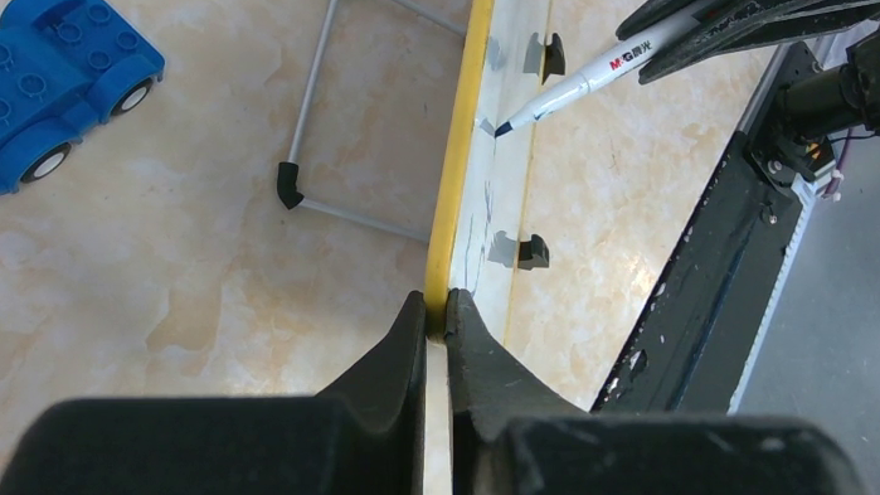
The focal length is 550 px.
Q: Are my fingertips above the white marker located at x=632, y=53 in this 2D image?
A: no
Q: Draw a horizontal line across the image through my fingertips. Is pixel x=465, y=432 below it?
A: yes
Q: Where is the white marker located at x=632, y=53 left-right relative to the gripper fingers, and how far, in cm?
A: right: 6.5 cm
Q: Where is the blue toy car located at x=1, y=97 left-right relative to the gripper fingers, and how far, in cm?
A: left: 17.4 cm
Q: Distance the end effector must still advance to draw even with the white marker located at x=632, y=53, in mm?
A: 83 mm
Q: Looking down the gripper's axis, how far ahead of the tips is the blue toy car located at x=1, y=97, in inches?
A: 3.8 in
